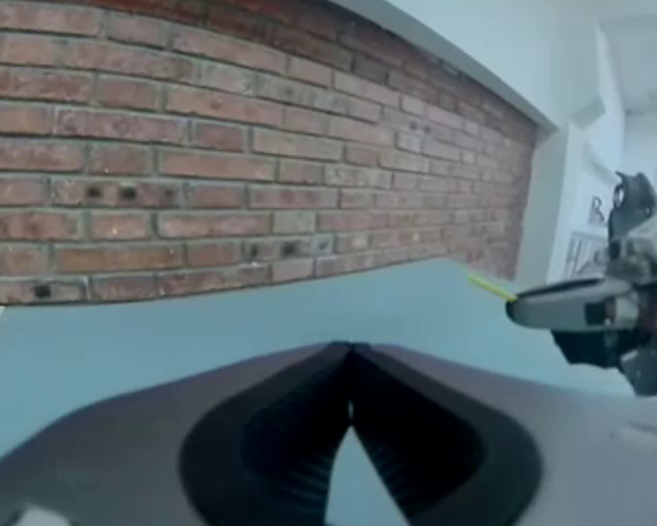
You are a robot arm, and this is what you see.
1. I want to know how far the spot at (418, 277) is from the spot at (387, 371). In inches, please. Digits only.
30.4
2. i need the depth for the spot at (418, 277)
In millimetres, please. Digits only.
827
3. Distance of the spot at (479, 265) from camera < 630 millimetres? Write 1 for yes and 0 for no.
0
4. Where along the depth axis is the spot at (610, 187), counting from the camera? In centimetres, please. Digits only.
314.3
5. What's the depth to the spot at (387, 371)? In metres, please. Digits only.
0.093
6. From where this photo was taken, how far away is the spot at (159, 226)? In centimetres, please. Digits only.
51.1
